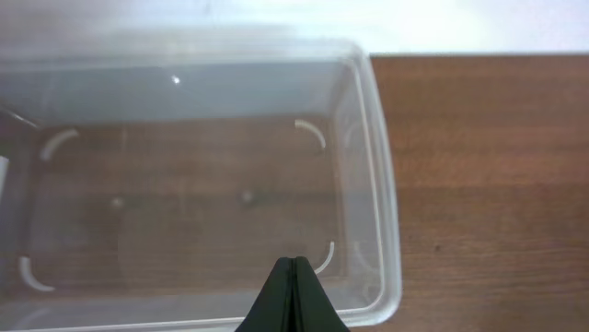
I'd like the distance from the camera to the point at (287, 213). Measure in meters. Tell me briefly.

Maybe 0.280 m.

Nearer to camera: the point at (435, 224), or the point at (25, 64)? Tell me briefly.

The point at (435, 224) is the nearer one.

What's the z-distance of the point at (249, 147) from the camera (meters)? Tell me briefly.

It's about 0.298 m away.

